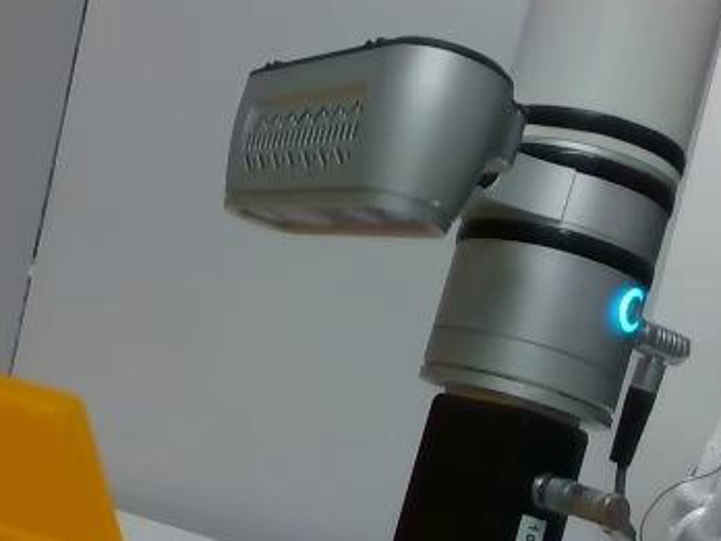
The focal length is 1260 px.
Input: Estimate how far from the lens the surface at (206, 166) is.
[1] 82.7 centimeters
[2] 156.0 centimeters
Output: [1] 82.7 centimeters
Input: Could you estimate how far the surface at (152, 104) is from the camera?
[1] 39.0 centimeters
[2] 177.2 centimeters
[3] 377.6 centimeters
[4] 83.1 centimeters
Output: [4] 83.1 centimeters
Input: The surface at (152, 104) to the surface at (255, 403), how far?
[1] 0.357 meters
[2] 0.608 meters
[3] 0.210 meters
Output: [3] 0.210 meters
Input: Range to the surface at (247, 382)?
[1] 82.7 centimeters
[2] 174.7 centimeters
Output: [1] 82.7 centimeters
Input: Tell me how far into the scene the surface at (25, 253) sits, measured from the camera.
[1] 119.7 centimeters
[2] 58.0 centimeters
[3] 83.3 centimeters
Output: [3] 83.3 centimeters
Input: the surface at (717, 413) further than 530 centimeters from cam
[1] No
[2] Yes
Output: [1] No
